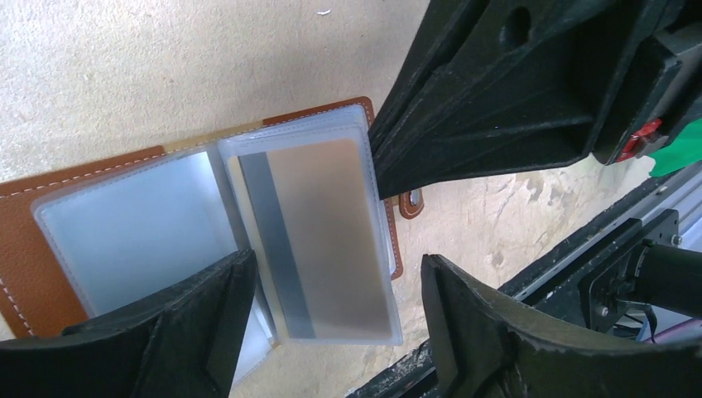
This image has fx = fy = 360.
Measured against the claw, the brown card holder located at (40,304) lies left.
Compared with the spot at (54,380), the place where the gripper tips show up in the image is higher.
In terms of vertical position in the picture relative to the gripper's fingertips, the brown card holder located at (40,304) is further down.
